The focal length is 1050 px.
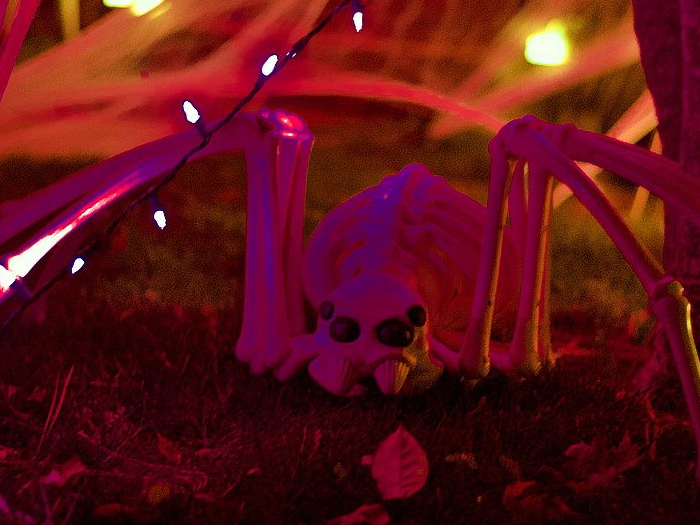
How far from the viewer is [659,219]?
641 cm

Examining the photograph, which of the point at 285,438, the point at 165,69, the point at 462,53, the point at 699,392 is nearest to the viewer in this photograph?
the point at 699,392

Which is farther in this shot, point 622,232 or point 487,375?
point 487,375

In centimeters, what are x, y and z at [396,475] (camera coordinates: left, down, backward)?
(-12, 53, -259)

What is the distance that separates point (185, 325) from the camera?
13.2ft

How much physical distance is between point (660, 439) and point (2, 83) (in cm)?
198

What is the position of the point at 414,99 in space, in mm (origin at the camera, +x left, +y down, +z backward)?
(-291, -731, -4733)

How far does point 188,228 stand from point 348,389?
3.31m

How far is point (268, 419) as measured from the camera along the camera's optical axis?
121 inches

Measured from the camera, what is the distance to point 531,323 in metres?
3.03

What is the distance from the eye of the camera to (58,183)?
2966mm

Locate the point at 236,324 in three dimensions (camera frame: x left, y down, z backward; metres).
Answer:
(0.43, 0.24, -4.02)

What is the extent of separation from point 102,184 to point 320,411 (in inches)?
35.0

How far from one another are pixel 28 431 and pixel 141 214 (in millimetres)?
3241

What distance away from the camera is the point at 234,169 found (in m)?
8.29

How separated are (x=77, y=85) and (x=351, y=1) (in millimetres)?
1645

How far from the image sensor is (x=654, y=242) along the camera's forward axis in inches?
227

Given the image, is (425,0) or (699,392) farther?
(425,0)

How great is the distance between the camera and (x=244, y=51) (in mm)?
5175

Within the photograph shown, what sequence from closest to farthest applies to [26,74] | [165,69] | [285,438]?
[285,438] → [26,74] → [165,69]

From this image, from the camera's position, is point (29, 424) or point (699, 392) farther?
point (29, 424)

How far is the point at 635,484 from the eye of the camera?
261 centimetres

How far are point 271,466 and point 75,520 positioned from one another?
1.67ft
